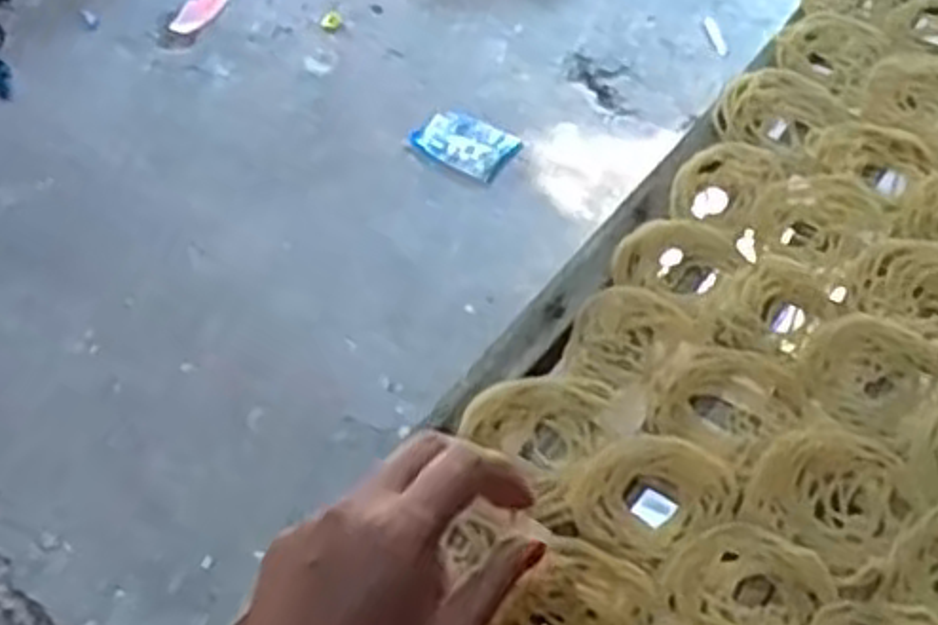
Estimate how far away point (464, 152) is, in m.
1.814
